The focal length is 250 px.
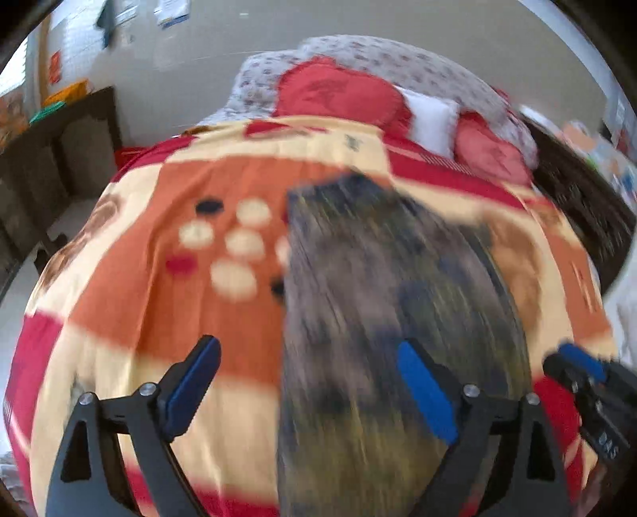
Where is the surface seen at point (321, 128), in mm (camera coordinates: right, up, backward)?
(22, 235, -352)

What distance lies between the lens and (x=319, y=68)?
1.909 feet

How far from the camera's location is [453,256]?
20.6 cm

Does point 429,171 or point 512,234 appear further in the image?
point 429,171

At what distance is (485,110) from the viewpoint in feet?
2.044

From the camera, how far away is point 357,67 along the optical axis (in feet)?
2.011

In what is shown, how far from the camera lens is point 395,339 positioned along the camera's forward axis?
0.156 metres

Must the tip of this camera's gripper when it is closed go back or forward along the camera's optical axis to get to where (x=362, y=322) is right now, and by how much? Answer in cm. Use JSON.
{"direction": "forward", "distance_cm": 2.7}

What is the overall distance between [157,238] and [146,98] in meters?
1.427

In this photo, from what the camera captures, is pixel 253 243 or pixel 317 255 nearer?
pixel 317 255

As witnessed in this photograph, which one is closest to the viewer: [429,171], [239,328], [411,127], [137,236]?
[239,328]

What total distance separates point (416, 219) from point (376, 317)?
0.124 m

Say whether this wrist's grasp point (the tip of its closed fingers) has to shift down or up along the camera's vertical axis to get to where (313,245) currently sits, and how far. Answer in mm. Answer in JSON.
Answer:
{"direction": "up", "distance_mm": 56}

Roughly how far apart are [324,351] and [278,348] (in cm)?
4.1

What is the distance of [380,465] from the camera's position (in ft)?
0.346

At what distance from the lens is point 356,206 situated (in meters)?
0.226

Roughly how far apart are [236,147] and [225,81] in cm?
101.6

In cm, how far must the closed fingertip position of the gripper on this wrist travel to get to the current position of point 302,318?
2.6

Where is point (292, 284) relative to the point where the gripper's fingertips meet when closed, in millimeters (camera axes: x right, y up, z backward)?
(-11, 26, -44)

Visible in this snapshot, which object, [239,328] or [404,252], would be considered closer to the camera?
[239,328]

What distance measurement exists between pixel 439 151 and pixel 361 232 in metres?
0.662

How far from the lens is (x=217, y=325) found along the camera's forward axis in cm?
17.0

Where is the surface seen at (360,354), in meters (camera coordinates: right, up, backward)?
(0.033, -0.052, -0.146)

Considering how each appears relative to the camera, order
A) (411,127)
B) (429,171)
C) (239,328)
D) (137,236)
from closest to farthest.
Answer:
(239,328) < (137,236) < (429,171) < (411,127)

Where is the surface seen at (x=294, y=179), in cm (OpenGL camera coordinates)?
(-1.6, 10.3, -26.1)

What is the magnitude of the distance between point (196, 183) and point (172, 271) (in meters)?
0.122

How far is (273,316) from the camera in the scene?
184 millimetres
